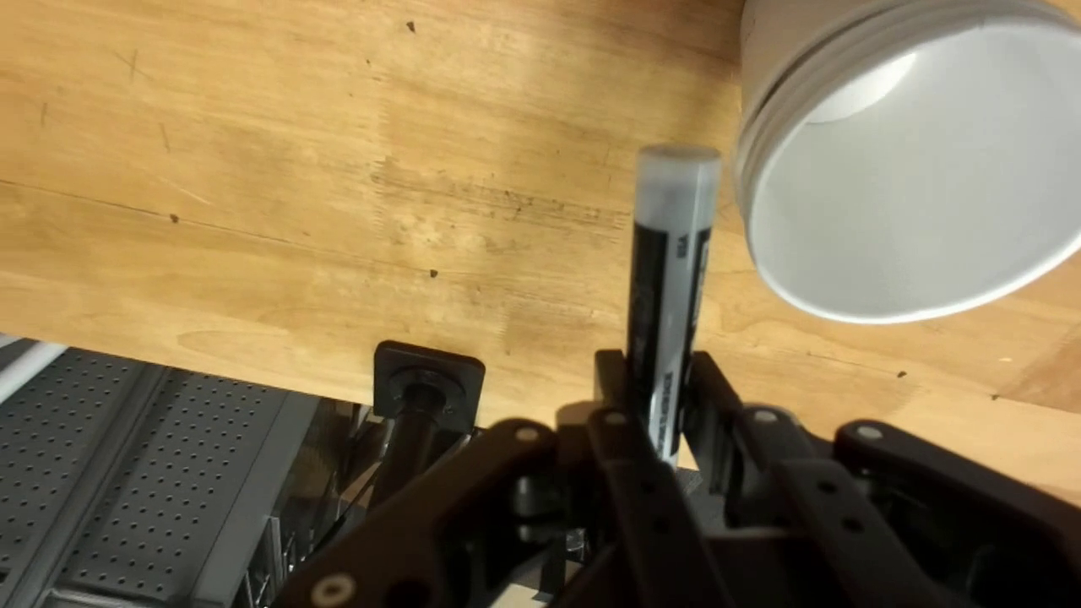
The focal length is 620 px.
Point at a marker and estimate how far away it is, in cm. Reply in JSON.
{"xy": [671, 279], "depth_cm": 13.5}
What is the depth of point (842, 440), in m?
0.120
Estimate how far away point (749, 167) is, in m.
0.161
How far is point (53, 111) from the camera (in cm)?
32.3
